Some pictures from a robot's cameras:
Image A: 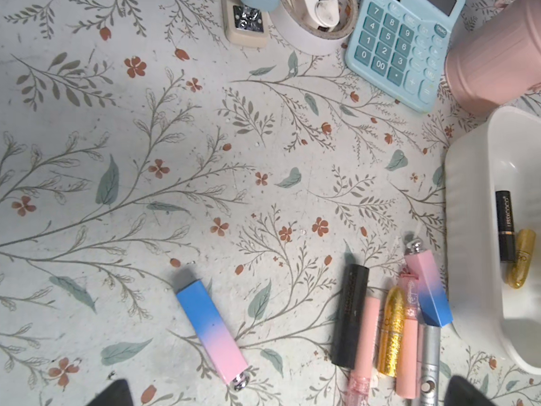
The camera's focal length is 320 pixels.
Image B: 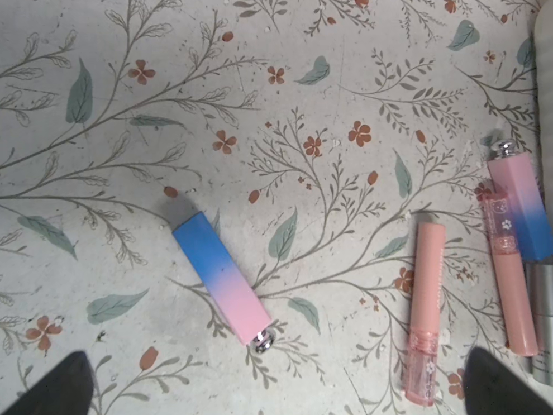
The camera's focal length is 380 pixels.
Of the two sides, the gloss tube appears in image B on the right.
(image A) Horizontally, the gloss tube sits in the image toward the right.
